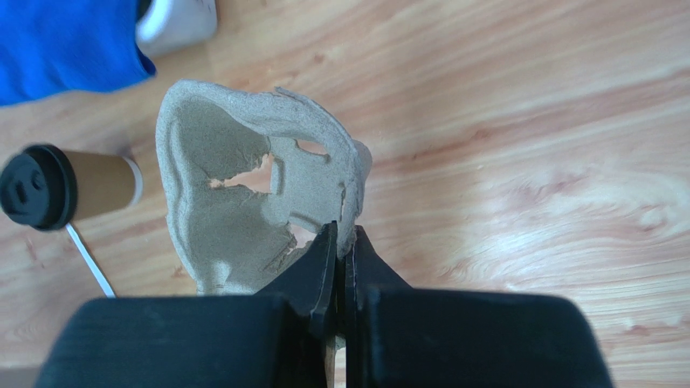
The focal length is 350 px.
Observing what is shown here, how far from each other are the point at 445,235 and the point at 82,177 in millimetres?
354

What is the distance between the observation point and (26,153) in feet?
1.078

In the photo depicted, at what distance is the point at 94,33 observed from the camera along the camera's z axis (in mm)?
261

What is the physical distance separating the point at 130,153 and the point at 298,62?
9.76 inches

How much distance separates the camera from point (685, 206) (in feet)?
0.787

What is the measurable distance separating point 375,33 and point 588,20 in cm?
15.9

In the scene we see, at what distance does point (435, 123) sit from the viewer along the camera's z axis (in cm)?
29.3

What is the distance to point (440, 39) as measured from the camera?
28.6cm

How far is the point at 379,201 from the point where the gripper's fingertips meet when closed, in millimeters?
171

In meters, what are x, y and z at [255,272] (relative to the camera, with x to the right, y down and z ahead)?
(-0.040, 0.037, 0.163)

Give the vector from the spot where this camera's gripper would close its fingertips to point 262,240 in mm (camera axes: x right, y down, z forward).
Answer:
(-38, 6, 23)

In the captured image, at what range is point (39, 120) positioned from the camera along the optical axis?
0.477 m

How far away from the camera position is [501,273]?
0.939 ft

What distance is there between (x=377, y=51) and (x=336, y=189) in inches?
7.79

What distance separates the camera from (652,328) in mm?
253

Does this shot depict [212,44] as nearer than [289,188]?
No

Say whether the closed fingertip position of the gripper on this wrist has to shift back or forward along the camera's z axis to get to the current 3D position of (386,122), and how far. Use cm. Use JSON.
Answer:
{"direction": "forward", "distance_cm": 15.8}

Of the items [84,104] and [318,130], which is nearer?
[318,130]

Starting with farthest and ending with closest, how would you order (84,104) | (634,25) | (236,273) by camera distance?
(84,104) > (634,25) > (236,273)

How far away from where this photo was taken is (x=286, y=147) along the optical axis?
159mm

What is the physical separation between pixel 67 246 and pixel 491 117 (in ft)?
1.840

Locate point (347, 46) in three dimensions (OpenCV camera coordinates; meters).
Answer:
(0.007, -0.132, 0.314)

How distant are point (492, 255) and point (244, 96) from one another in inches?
9.73

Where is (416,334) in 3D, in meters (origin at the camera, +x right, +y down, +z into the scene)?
(0.007, 0.013, 0.032)

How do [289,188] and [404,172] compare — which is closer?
[289,188]

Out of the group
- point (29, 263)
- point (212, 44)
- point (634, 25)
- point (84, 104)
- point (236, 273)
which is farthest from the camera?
point (29, 263)

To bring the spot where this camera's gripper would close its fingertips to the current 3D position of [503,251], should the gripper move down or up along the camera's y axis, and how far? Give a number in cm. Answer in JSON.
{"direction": "down", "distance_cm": 3.2}
